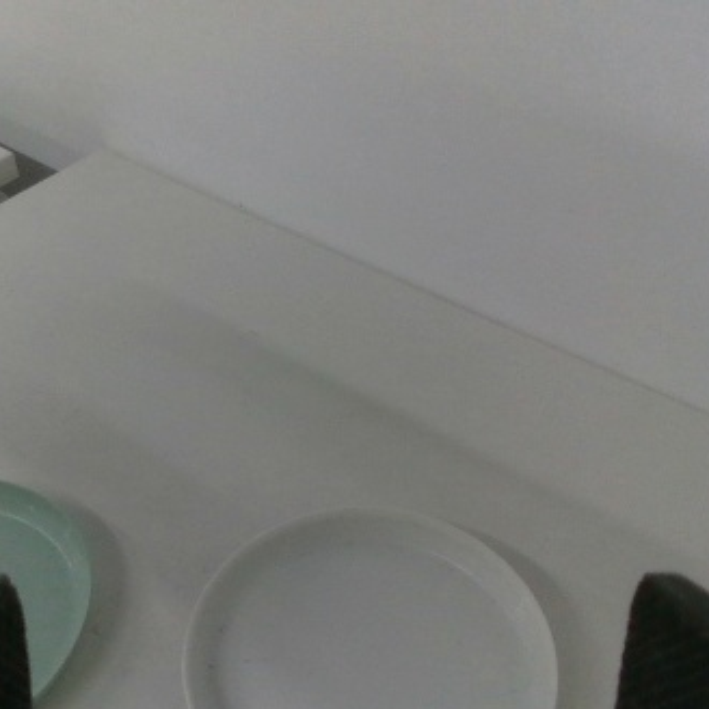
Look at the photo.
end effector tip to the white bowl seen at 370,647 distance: 42.4 cm
